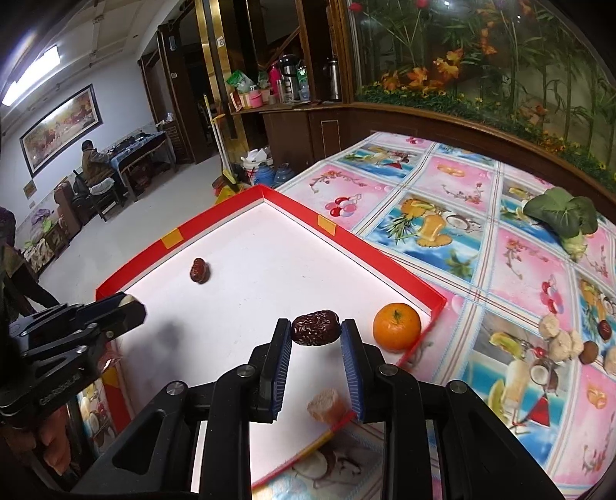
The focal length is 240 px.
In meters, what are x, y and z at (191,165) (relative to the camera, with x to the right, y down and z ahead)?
(-1.808, -1.454, 2.934)

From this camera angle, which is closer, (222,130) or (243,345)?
(243,345)

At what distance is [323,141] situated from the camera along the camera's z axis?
1322 mm

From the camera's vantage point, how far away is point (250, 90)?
53.79 inches

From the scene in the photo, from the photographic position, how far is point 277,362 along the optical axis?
3.21 inches

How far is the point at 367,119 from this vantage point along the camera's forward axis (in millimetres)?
1103

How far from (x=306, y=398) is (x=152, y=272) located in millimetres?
232

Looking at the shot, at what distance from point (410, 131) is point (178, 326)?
4.139ft

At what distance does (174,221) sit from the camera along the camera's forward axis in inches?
75.16

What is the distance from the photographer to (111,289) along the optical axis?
0.686 feet

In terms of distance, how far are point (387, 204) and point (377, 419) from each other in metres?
0.279

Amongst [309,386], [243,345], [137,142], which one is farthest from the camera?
[137,142]

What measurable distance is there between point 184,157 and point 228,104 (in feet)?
6.580

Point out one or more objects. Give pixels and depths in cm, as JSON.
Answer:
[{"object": "red-rimmed tray", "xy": [389, 265], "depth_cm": 19.3}, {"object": "tangerine", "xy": [397, 327], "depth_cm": 14.6}]

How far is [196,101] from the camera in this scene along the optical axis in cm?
259.3

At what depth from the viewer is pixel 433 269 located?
0.213 m

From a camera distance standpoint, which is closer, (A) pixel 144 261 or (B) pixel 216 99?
(A) pixel 144 261

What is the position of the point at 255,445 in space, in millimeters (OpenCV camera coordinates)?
(-40, 124, 123)
